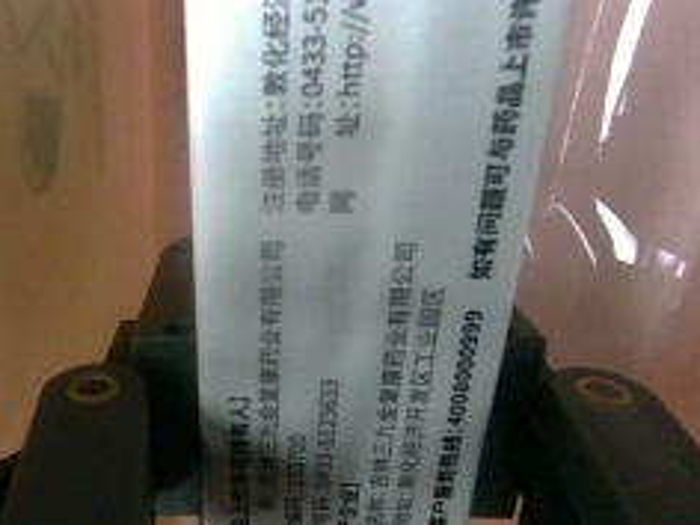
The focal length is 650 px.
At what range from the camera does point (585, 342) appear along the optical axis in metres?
0.196

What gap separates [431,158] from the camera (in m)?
0.063

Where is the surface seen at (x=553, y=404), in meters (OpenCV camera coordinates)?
(0.023, 0.016, 0.078)

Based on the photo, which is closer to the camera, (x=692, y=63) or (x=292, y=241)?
(x=292, y=241)

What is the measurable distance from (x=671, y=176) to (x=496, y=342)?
12.4 cm

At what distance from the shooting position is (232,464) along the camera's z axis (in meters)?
0.076

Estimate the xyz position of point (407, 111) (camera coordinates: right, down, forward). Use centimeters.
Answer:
(0.5, -1.4, 6.0)

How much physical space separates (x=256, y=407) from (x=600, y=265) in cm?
13.7

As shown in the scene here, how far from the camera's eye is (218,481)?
0.254ft

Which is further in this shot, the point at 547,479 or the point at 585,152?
the point at 585,152

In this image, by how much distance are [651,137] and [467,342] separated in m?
0.121

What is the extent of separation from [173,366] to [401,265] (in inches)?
1.22

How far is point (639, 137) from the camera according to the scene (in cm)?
17.0

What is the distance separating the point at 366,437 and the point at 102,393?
0.103 feet

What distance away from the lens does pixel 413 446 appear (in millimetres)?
78

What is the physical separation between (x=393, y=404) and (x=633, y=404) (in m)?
0.027

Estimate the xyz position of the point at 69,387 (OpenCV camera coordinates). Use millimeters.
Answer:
(-32, 14, 71)

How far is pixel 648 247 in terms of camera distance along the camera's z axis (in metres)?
0.183

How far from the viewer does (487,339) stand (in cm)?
7.3

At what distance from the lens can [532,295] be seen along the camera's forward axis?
0.619 ft

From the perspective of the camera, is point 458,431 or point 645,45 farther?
point 645,45
